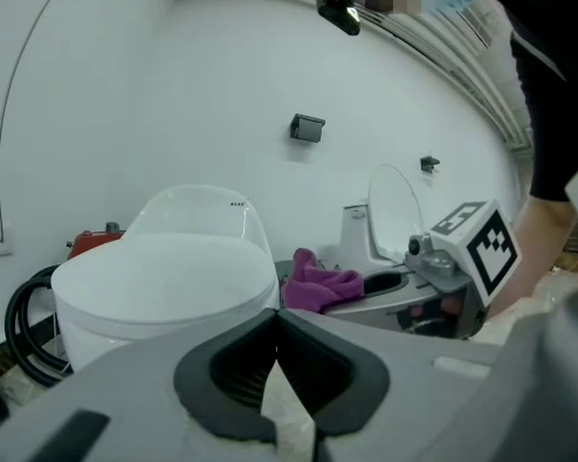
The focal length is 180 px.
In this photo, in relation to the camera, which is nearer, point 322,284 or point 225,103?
point 322,284

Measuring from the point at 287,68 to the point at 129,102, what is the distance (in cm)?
102.4

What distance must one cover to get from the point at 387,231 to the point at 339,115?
814mm

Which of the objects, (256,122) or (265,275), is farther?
(256,122)

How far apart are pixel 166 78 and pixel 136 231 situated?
103.3 centimetres

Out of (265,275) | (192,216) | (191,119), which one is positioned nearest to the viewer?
(265,275)

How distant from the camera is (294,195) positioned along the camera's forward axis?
3.171 feet

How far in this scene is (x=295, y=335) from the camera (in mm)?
79

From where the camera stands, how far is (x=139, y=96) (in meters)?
0.682

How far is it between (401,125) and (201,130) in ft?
4.731

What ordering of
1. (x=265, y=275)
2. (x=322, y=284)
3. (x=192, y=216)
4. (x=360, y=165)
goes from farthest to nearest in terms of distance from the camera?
(x=360, y=165)
(x=192, y=216)
(x=265, y=275)
(x=322, y=284)

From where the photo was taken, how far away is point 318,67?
945 millimetres

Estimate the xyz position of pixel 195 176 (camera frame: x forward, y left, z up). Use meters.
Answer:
(0.829, 0.487, 0.289)

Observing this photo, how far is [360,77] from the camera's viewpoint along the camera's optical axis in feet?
3.382

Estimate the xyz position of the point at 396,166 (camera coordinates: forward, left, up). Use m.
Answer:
(1.146, -0.788, 0.462)

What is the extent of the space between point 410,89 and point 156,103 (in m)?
2.010

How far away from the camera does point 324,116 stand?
0.981 meters

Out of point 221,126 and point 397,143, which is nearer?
point 221,126

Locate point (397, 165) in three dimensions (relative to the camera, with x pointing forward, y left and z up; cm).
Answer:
(114.7, -80.0, 47.3)

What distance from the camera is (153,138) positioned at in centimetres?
74.6

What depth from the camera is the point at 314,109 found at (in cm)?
96.0

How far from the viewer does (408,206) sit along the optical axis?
79.1 cm

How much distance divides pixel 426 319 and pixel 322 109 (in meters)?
1.202
